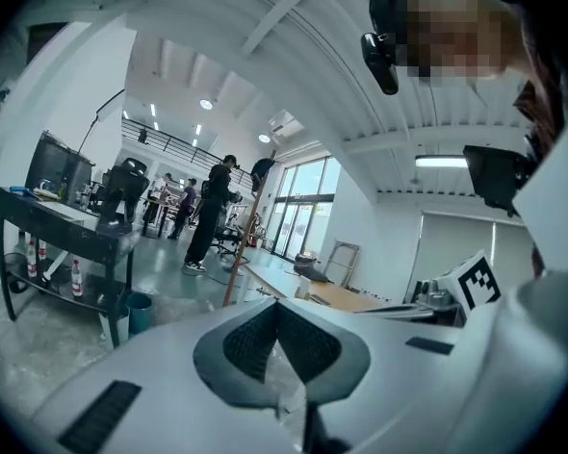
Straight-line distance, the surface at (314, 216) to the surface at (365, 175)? Taking depth into account, the surface at (314, 216) and the surface at (365, 175) are 253 centimetres apart.
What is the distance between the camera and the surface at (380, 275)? The depth of the surface at (380, 275) is 289 centimetres.
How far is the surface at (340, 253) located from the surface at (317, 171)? Measured point to point, the surface at (340, 253) and the surface at (317, 171) are 337 centimetres apart.
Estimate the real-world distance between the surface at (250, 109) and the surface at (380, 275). The surface at (250, 109) and the surface at (380, 275) sit about 689 centimetres from each other.
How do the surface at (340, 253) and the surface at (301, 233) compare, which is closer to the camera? Between the surface at (340, 253) and the surface at (301, 233), the lens is nearest to the surface at (340, 253).
